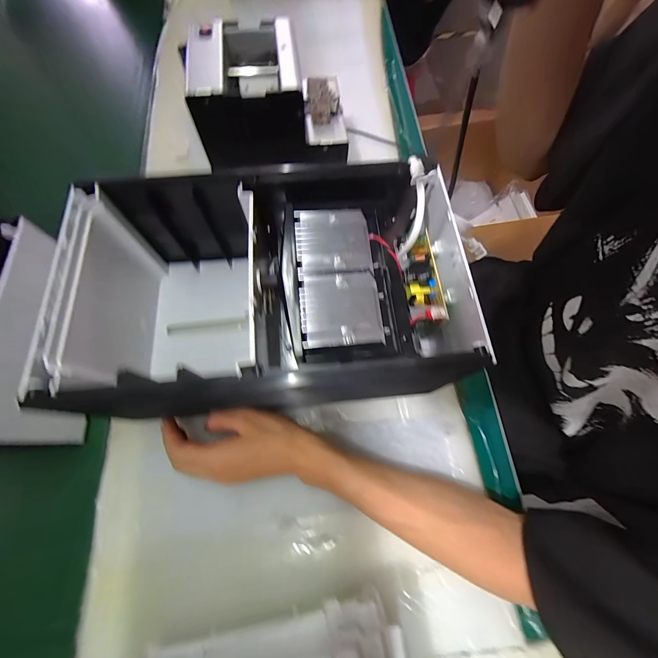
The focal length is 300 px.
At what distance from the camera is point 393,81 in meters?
0.553

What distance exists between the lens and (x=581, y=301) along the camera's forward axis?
264mm

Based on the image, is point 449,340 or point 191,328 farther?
point 191,328

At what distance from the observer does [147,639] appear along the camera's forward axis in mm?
247

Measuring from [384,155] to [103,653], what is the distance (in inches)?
25.32

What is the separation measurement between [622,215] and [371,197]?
0.674 feet

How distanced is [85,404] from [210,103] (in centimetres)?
31.6

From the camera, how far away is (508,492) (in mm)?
325

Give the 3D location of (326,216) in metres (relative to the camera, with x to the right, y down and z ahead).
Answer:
(-0.002, -0.113, 0.303)

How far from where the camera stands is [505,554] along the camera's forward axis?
0.803 ft

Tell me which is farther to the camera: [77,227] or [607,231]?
[77,227]

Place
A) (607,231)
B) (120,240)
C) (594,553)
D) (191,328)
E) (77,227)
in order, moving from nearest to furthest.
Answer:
1. (594,553)
2. (607,231)
3. (77,227)
4. (120,240)
5. (191,328)

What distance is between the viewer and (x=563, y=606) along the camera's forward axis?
217 millimetres

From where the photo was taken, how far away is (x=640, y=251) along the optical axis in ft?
0.698

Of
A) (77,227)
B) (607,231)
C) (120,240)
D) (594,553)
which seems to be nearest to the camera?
(594,553)

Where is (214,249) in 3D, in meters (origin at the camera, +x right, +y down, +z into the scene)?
(-0.146, -0.101, 0.385)

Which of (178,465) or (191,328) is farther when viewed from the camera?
(191,328)

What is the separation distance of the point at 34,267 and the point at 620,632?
54.0cm

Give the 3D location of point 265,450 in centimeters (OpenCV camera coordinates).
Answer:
(-5.6, 10.7, 26.8)

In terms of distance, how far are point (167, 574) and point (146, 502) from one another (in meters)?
0.070

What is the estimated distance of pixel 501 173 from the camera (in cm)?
106.4

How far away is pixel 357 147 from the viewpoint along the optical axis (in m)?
0.480

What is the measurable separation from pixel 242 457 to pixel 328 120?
1.352 feet
